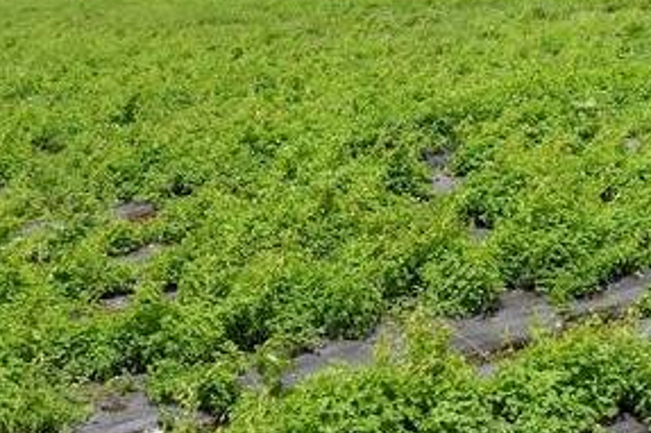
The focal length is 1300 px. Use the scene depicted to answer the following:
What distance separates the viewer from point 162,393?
12.0m

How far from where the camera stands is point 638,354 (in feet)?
34.9

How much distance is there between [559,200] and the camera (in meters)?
15.0

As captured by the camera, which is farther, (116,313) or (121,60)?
(121,60)

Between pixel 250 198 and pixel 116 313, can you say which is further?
pixel 250 198

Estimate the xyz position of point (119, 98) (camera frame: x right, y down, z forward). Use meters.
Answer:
(-3.83, -2.18, 24.55)

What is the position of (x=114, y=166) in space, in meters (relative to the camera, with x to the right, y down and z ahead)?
(-3.23, -0.75, 20.15)

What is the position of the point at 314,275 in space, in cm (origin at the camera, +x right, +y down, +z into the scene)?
(-12, 63, 1378)

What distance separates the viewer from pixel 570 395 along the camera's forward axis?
1046 cm

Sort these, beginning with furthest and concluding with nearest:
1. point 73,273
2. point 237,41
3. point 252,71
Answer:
point 237,41 → point 252,71 → point 73,273

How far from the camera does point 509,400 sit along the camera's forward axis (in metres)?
10.5

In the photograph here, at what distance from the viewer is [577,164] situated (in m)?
16.7

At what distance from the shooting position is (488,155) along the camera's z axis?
59.7 feet

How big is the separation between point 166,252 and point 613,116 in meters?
7.18

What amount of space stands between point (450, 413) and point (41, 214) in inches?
394

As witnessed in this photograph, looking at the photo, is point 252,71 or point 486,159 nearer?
point 486,159

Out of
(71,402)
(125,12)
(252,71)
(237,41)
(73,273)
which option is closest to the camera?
(71,402)

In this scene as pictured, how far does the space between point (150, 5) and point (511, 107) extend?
905 inches

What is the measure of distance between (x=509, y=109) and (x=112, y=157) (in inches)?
243

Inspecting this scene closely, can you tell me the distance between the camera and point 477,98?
20.4m

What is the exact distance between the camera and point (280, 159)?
1877 centimetres

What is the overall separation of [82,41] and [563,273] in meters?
21.0

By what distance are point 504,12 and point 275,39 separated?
549 cm
